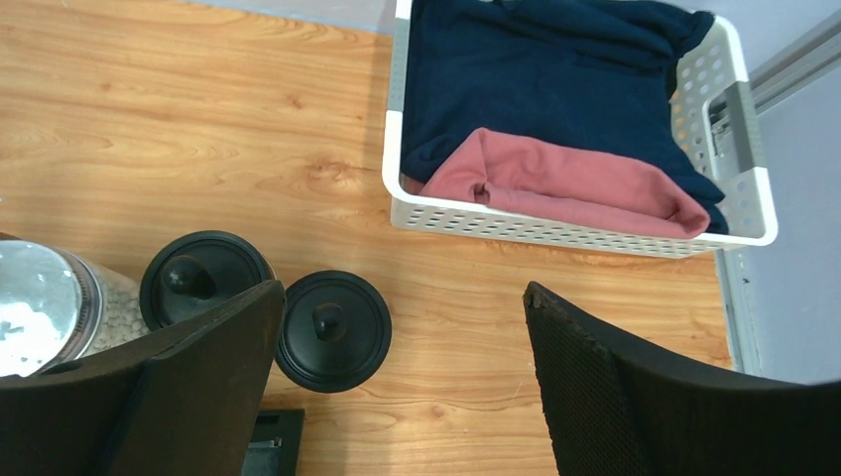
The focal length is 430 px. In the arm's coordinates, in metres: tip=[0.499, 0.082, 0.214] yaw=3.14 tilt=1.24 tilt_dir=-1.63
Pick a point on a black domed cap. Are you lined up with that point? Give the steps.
Black domed cap: at (334, 342)
Spot straight below the gripper: (380, 325)
Offset right in the image ≈ -0.022 m
Offset up in the image ≈ -0.009 m
Image right, in the arm's axes = (cos(yaw), sin(yaw)) = (cos(3.14), sin(3.14)) = (-1.000, 0.002)
Image up, in the arm's axes = (-sin(yaw), cos(yaw)) = (-0.002, -1.000)
Move = offset right × image right + offset up × image up = -0.022 × (-1.000, 0.002) + (-0.009) × (-0.002, -1.000) = (0.022, 0.009) m
New position = tip + move = (0.499, 0.082) + (0.022, 0.009) = (0.521, 0.091) m
Length of the move = √(0.022² + 0.009²) = 0.024 m
Lined up (within 0.02 m)? 0.024 ≥ 0.02, so no
